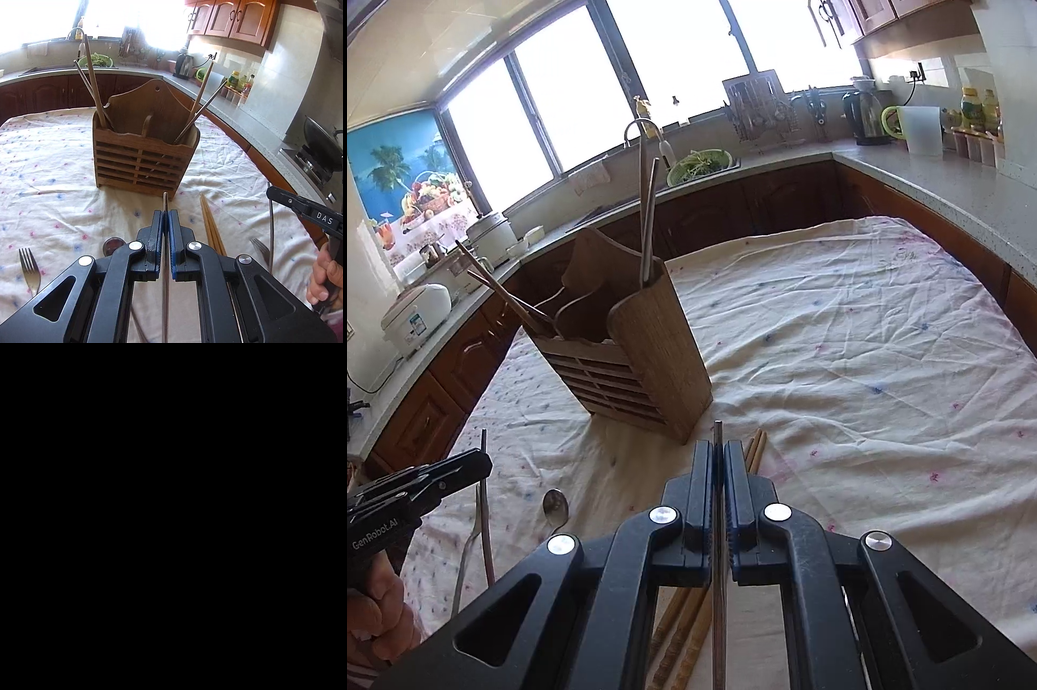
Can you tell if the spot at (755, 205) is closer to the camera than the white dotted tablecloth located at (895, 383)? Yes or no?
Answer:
no
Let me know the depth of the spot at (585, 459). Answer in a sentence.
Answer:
The depth is 30.6 centimeters.
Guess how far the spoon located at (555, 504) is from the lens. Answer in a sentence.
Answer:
It's roughly 26.0 centimeters from the lens.
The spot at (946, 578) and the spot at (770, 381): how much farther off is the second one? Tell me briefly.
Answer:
Just about 18.9 centimeters.
